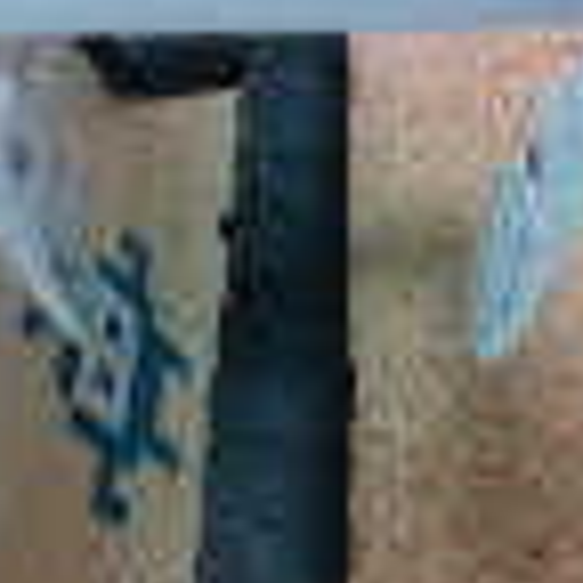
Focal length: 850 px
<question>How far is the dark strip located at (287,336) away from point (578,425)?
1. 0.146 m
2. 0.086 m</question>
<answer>1.</answer>
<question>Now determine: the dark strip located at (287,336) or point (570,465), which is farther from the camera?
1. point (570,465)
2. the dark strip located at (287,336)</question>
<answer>1.</answer>
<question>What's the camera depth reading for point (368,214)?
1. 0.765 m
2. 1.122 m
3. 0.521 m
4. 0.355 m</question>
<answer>4.</answer>
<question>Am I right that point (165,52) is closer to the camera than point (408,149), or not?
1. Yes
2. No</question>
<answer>1.</answer>
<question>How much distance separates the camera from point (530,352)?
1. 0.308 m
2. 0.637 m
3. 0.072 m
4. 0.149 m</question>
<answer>1.</answer>
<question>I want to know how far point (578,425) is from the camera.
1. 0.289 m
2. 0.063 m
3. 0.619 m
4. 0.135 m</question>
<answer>1.</answer>
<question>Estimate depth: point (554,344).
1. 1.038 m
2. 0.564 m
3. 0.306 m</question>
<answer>3.</answer>
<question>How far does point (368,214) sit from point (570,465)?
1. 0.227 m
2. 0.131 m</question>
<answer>2.</answer>
